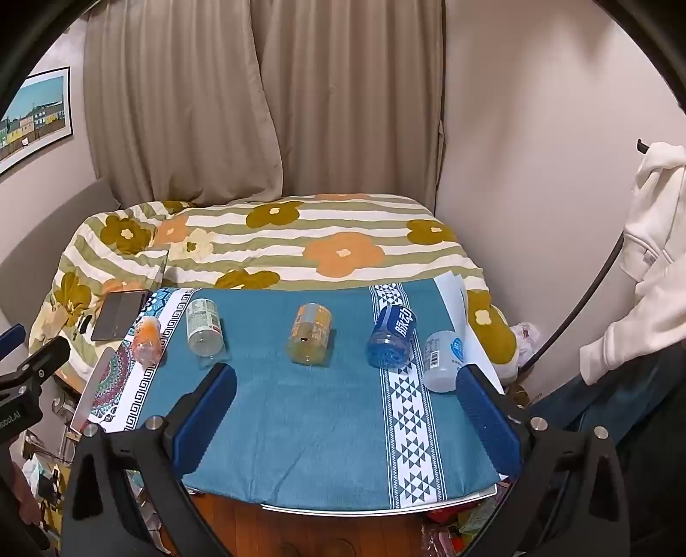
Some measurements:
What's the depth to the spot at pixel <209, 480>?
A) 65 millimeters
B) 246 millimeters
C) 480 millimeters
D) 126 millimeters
B) 246 millimeters
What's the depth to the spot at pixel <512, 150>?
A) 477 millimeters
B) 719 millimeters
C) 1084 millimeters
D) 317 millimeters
B) 719 millimeters
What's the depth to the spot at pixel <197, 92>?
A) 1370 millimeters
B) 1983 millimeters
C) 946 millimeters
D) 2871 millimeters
C) 946 millimeters
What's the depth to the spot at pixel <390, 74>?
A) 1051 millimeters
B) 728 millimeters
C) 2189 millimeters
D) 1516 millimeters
A) 1051 millimeters
